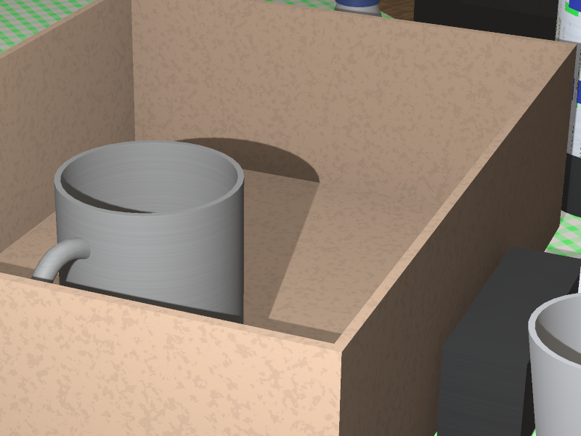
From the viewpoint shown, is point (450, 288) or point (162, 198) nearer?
point (450, 288)

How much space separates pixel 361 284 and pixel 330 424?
0.294 m

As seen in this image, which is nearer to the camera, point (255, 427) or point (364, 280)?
point (255, 427)

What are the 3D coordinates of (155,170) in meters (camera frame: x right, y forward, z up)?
(-0.069, 0.804, 0.024)

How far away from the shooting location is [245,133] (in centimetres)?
104.4

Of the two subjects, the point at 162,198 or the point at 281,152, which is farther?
the point at 281,152

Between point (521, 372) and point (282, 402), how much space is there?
156mm

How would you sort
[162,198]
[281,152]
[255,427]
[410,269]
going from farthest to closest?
[281,152] > [162,198] > [410,269] > [255,427]

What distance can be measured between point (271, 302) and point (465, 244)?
6.29 inches

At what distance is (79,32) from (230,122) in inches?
4.88

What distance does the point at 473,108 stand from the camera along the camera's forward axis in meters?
0.974

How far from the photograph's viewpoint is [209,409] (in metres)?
0.637

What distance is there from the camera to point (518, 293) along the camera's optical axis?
0.792 m

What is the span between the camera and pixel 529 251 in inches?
32.91

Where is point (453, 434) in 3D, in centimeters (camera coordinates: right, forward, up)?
(7.9, 76.0, -10.4)

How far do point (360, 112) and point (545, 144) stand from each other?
0.147 m

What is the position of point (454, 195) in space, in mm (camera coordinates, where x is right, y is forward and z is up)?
(76, 735, 10)

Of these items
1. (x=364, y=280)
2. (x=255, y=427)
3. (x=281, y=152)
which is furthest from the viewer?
(x=281, y=152)

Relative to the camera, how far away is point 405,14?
4458 millimetres

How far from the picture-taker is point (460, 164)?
0.993 m

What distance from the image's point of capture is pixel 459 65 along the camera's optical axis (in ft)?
3.171

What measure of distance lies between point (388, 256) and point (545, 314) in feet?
0.752

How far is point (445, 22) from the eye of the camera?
172.7cm
